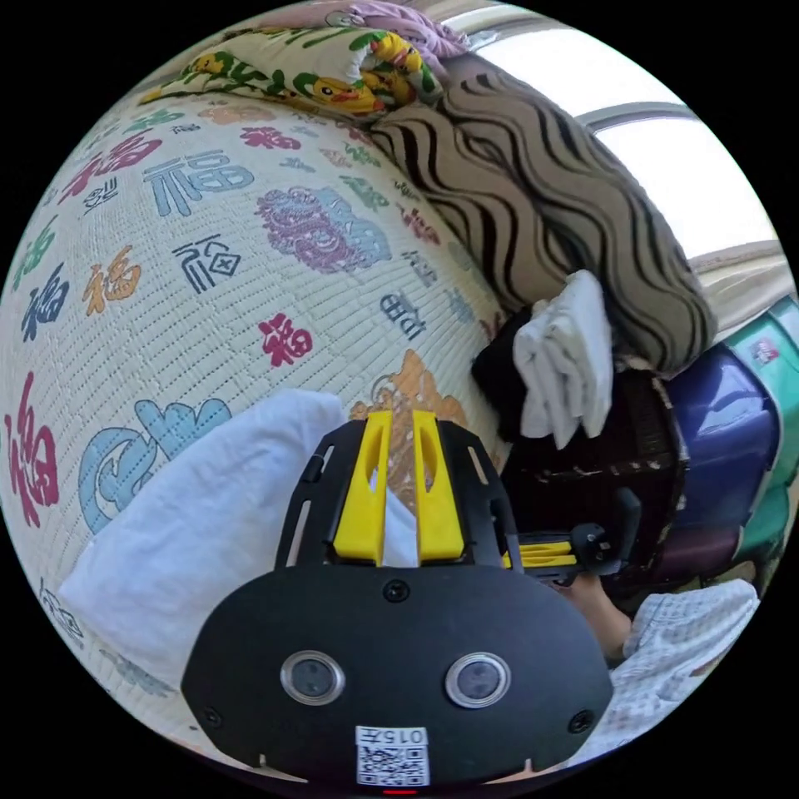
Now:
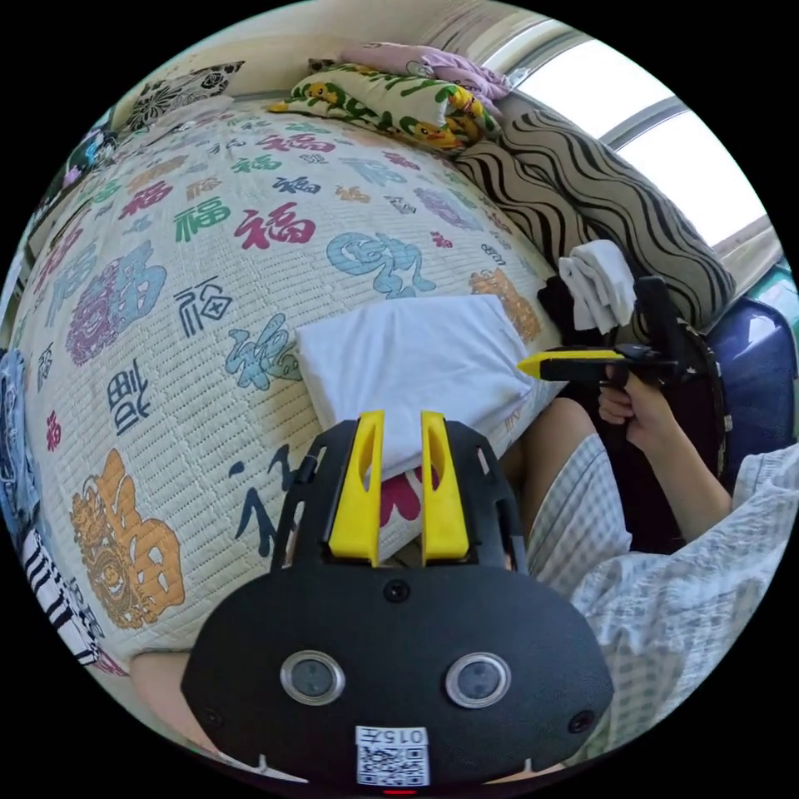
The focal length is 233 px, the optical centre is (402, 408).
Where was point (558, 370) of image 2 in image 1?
moved
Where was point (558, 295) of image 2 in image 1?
[503, 375]
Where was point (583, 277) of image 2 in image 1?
[552, 370]
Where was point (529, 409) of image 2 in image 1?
hidden
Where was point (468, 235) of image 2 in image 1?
[356, 284]
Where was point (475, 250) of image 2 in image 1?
[365, 323]
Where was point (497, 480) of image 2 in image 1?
on the gripper
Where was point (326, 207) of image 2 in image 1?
out of view
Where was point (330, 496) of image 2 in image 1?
on the gripper
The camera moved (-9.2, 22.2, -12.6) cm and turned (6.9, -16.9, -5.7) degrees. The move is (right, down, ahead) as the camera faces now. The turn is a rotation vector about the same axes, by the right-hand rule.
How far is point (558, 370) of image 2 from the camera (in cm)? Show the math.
Same point in image 1: it moved, so can't triangulate
Depth ≈ 20.4 cm
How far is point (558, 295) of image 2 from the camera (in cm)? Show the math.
Same point in image 1: (503, 375)
Lens distortion: too large to triangulate
Depth ≈ 35.7 cm
